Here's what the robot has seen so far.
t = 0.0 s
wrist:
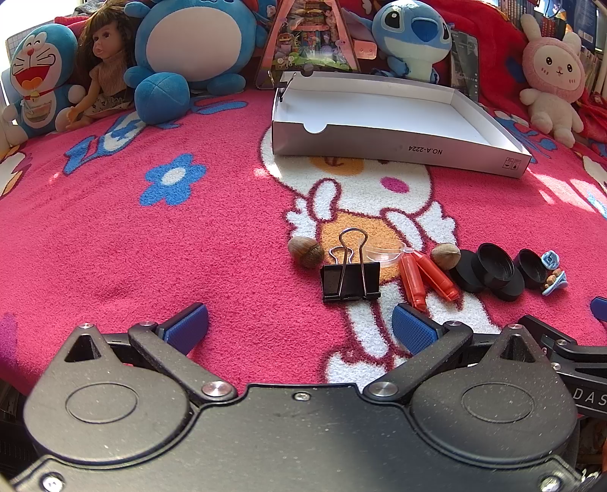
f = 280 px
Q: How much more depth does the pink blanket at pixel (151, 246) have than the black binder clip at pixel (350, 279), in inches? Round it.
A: The pink blanket at pixel (151, 246) is farther by 1 inch.
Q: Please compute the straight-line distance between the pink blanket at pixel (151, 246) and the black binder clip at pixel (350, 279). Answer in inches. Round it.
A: About 5 inches apart.
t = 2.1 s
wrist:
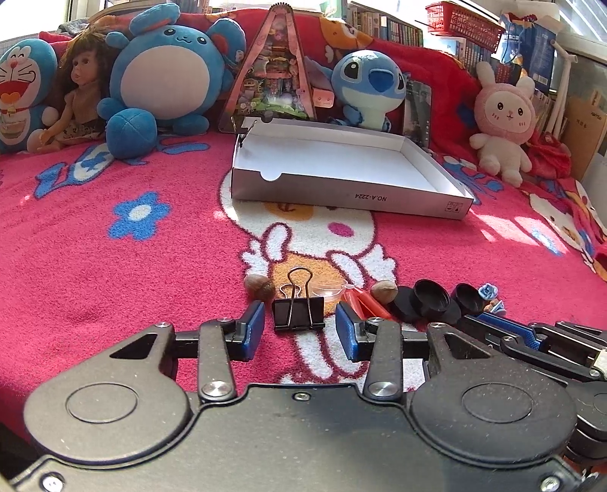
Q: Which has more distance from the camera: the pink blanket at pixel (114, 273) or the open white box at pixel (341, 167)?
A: My answer is the open white box.
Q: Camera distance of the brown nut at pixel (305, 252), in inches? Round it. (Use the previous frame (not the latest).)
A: That's 6 inches.
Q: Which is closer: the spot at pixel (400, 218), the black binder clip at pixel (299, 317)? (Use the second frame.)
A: The black binder clip at pixel (299, 317) sits closer.
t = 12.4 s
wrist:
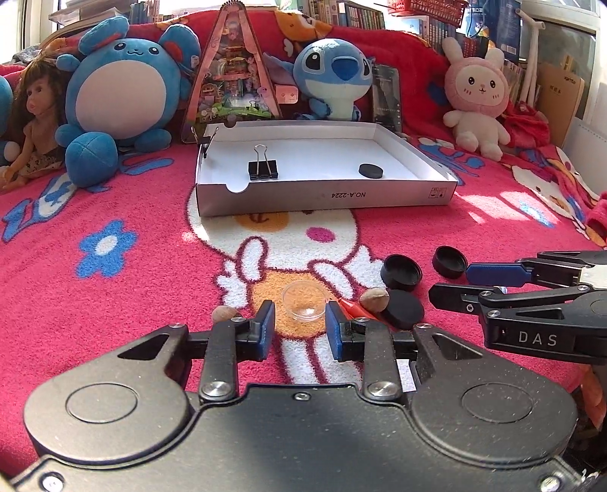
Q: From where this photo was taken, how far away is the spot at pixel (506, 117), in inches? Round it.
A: Roughly 21 inches.
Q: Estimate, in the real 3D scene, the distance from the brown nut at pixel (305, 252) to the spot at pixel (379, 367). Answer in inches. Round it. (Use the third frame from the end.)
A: Straight line: 3 inches.
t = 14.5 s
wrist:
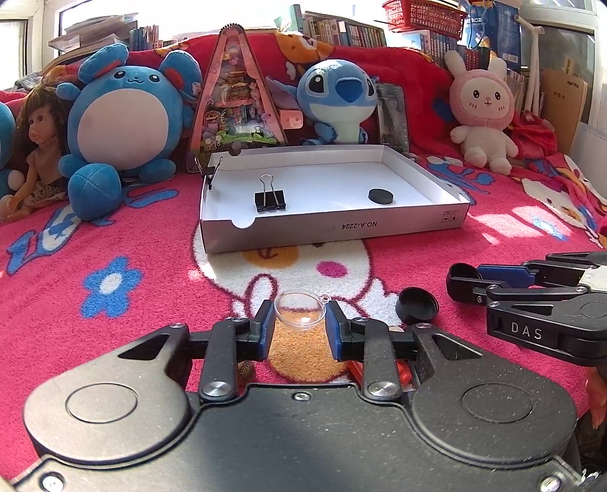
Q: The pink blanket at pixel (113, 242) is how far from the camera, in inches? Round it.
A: About 10 inches from the camera.
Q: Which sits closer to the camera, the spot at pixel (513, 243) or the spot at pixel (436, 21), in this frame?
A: The spot at pixel (513, 243) is in front.
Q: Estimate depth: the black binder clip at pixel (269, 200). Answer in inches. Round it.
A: Looks like 13 inches.
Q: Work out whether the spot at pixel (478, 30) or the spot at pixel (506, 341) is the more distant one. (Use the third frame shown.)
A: The spot at pixel (478, 30), it's more distant.
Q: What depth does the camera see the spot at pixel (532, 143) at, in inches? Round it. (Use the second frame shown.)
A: I'd estimate 21 inches.
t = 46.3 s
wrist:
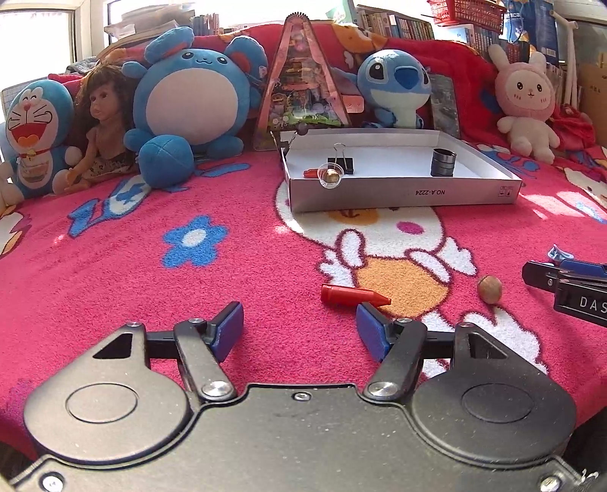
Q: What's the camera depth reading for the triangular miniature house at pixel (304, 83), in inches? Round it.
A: Around 17 inches.
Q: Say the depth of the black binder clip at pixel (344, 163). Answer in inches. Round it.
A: That's 14 inches.
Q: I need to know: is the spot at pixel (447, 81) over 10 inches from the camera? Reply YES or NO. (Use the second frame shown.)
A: YES.
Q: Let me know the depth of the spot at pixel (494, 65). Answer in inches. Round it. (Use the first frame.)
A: 17 inches, roughly.
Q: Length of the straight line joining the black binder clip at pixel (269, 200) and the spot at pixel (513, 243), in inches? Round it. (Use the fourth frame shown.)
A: Best guess: 12 inches.
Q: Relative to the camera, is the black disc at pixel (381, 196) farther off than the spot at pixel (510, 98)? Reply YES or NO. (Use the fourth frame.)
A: NO.
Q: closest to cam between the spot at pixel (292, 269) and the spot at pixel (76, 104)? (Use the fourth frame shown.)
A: The spot at pixel (292, 269) is closer to the camera.
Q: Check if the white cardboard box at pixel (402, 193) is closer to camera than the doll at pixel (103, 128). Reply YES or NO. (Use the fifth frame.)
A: YES.
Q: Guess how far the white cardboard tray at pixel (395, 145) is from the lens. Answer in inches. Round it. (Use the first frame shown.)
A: Maybe 10 inches.
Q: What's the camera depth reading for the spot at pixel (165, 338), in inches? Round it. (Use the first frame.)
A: It's roughly 4 inches from the lens.
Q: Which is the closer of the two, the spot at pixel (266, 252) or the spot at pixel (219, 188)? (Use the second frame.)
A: That's the spot at pixel (266, 252).
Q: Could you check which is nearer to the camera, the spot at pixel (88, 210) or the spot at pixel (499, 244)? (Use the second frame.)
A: The nearer one is the spot at pixel (88, 210).
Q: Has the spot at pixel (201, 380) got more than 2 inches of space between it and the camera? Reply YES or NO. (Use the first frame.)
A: YES.
